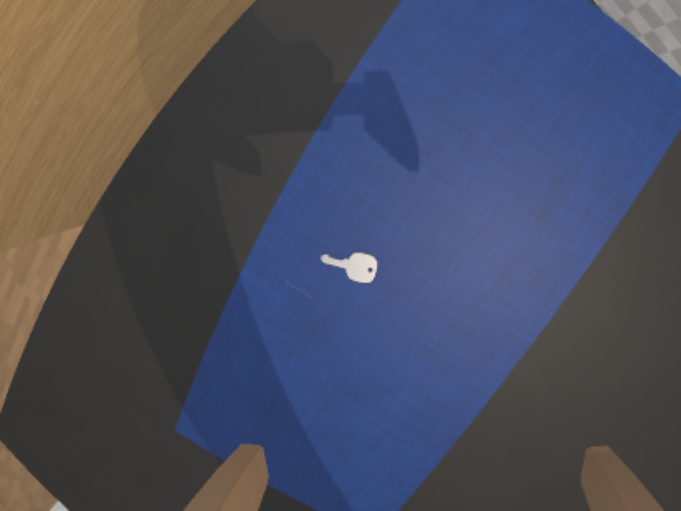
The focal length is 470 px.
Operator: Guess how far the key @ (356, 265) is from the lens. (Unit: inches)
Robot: Around 14.9 inches.
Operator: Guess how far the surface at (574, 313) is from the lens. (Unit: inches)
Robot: Around 14.1 inches.
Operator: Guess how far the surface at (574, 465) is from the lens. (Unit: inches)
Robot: Around 15.3 inches.
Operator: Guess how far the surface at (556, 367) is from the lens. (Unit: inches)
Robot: Around 14.6 inches.
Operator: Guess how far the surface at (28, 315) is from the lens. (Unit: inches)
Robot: Around 65.1 inches.
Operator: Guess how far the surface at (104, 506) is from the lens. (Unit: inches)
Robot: Around 20.3 inches.
